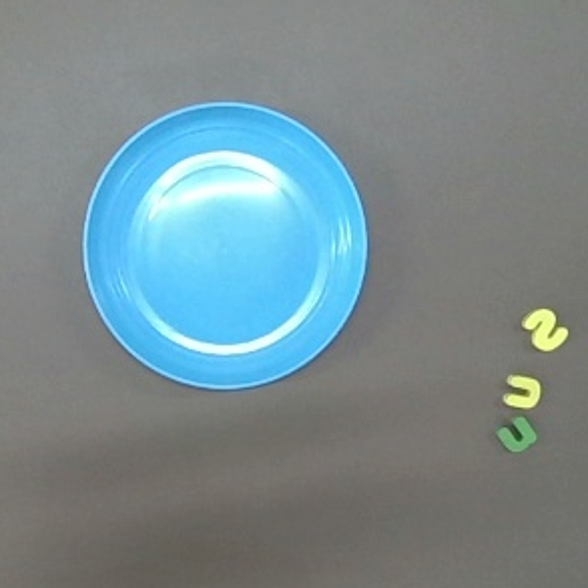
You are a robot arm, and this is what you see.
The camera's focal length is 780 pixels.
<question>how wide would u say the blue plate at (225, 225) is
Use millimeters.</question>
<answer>Around 196 mm, I'd say.</answer>
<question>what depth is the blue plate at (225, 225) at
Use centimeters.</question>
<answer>55.5 cm.</answer>
